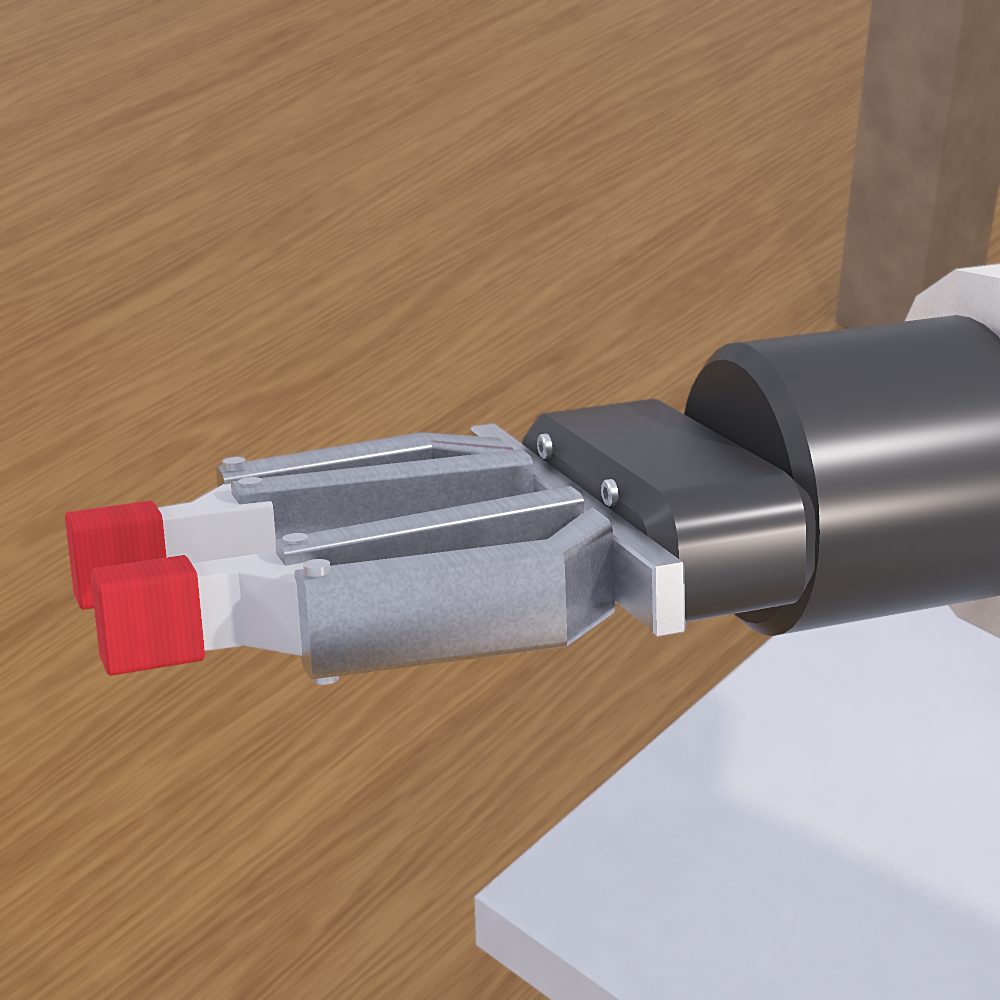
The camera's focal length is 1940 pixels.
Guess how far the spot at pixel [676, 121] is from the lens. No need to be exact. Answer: 2.4 m.
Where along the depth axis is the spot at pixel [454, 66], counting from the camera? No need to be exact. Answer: 2.5 m.
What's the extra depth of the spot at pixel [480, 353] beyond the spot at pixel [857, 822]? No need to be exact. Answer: 1.3 m.
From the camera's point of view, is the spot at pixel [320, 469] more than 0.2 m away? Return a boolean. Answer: True
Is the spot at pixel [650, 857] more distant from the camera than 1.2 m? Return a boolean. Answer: False
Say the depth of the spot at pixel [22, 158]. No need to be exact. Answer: 2.3 m.
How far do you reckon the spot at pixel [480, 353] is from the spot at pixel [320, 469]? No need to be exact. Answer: 1.6 m.
